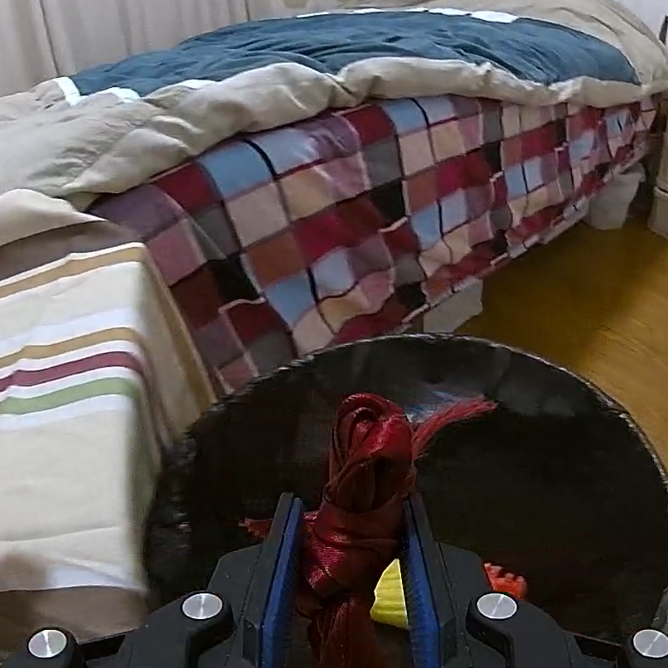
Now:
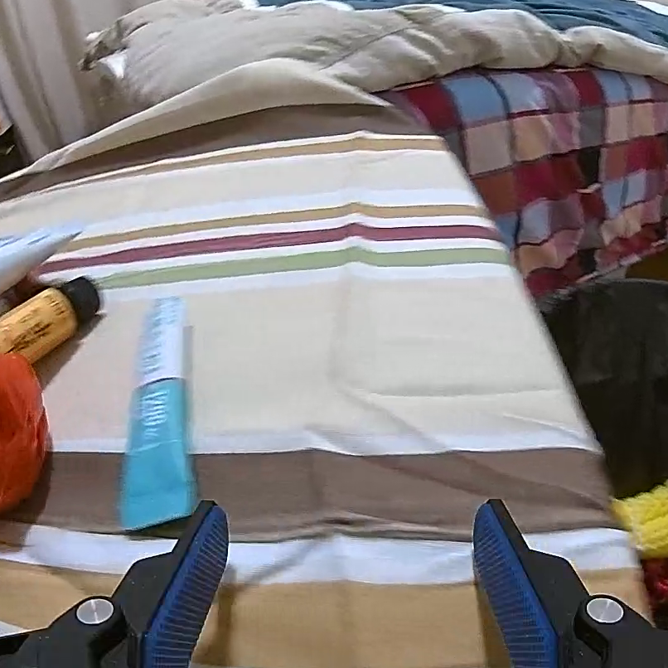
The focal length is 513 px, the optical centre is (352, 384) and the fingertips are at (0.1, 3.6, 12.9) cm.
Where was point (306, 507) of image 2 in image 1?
out of view
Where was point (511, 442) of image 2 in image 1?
[55, 581]
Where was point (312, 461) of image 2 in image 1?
out of view
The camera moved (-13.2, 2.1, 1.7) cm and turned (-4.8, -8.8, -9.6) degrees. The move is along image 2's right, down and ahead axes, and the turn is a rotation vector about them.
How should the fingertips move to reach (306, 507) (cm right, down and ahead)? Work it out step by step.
Match in image 1: out of view, so can't triangulate
Depth by eye ≈ 13.6 cm
Right of the camera = (x − centre x) × depth ÷ focal length = (306 − 352) × 13.6 ÷ 513 = -1.2 cm
Down from the camera = (y − centre y) × depth ÷ focal length = (507 − 384) × 13.6 ÷ 513 = 3.3 cm
From the fingertips = (right, down, depth) − fingertips = (-1.2, 3.3, 13.6) − (0.1, 3.6, 12.9) = (-1.3, -0.3, 0.7) cm
Would closing now pinch that exact spot? maybe
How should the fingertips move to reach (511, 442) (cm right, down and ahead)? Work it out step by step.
Match in image 1: (55, 581)
Lens distortion: too large to triangulate
Depth by eye ≈ 14.4 cm
Right of the camera ≈ 4.6 cm
Down from the camera ≈ 1.7 cm
From the fingertips = (right, down, depth) − fingertips = (4.6, 1.7, 14.4) − (0.1, 3.6, 12.9) = (4.5, -1.9, 1.5) cm
Would closing now pinch that exact spot? no
